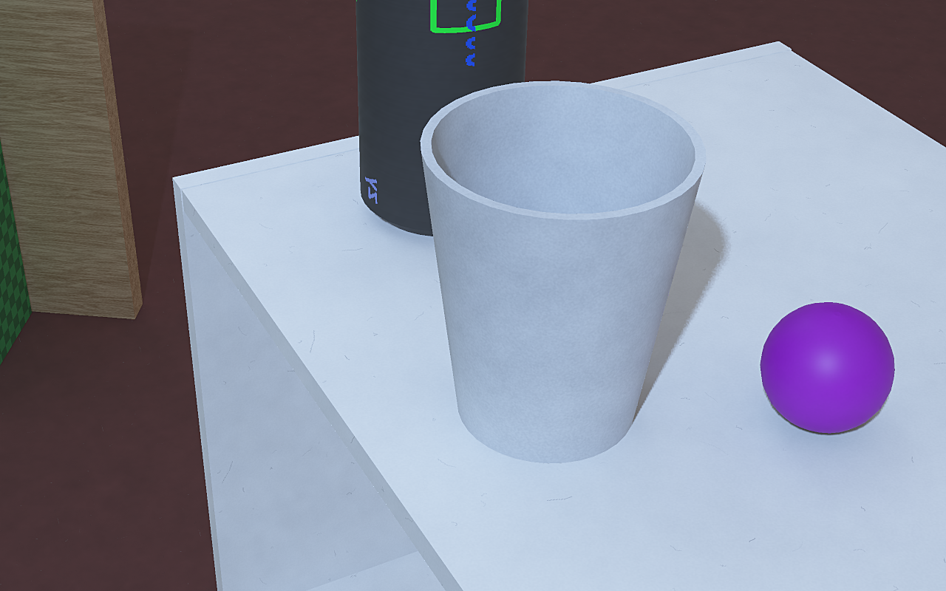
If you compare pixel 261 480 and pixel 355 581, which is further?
pixel 355 581

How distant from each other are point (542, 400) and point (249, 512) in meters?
0.286

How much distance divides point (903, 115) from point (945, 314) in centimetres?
332.0

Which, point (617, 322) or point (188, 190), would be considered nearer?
point (617, 322)

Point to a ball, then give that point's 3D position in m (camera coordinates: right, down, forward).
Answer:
(827, 367), at (0.103, 0.021, 0.424)

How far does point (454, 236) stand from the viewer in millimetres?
394

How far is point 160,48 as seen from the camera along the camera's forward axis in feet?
12.734

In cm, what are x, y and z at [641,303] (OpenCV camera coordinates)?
(4.7, 0.2, 40.2)

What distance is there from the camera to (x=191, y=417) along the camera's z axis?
2626 millimetres

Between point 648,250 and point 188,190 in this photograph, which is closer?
point 648,250

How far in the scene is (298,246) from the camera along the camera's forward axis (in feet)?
1.736

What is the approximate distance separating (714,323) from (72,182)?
2.358m

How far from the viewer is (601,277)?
0.387 meters

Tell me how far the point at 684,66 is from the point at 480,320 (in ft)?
0.953

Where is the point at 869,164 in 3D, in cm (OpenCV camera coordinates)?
(16.0, -5.3, 58.9)

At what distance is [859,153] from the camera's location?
1.957 feet

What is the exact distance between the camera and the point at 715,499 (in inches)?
16.66

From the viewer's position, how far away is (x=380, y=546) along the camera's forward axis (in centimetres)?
72.0
